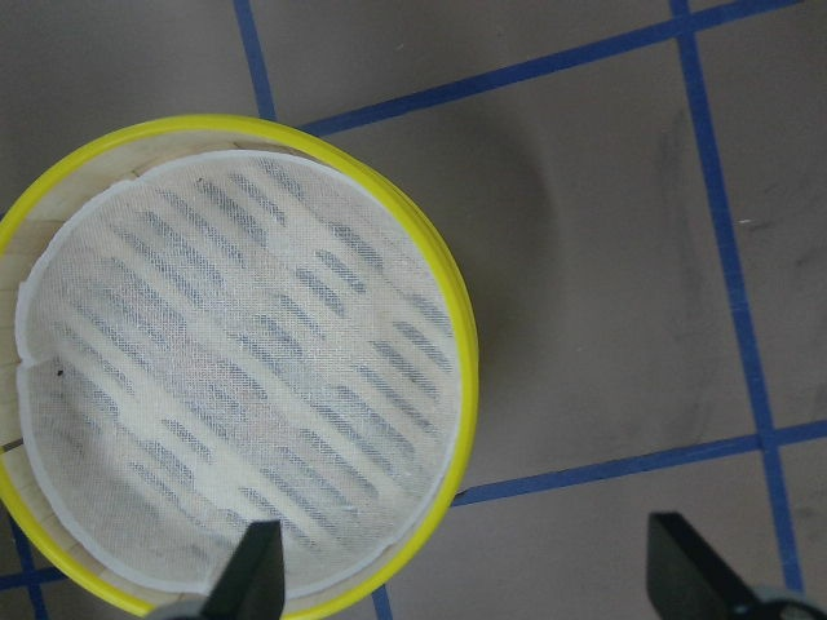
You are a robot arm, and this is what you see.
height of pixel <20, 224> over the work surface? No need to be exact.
It's 5 in up.
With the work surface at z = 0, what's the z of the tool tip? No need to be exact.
The drop is 8 in.
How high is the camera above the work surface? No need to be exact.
It's 14 in up.
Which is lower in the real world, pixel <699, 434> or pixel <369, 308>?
Pixel <699, 434> is lower.
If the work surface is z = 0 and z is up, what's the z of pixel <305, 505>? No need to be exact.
Its height is 3 in.
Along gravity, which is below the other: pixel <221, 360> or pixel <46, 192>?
Pixel <221, 360> is lower.
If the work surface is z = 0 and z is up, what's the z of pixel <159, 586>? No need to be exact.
It's 4 in up.
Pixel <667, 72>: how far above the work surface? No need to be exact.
Its height is 0 in.
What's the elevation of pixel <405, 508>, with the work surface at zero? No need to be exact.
Its height is 3 in.
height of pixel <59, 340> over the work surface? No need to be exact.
Its height is 4 in.
